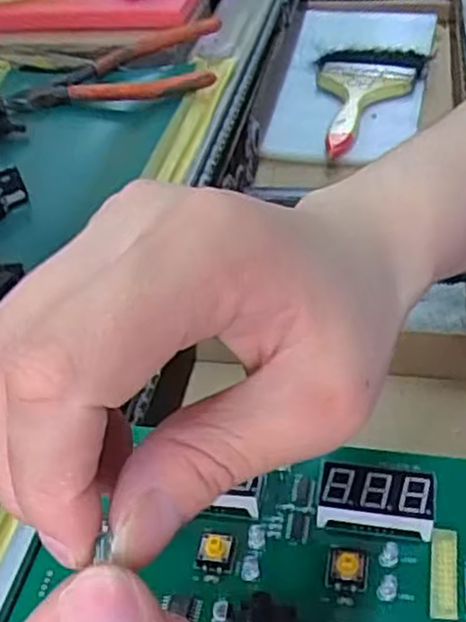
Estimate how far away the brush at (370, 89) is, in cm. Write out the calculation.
Edge pixels: (315, 62), (427, 62)
Actual span across the view: about 10.7 cm
Span in pixels = 427 - 315 = 112 px
Focal length: about 690 px
Distance from the camera = focal length * actual span / span in pixels = 690 * 10.7 / 112 = 65.9 cm
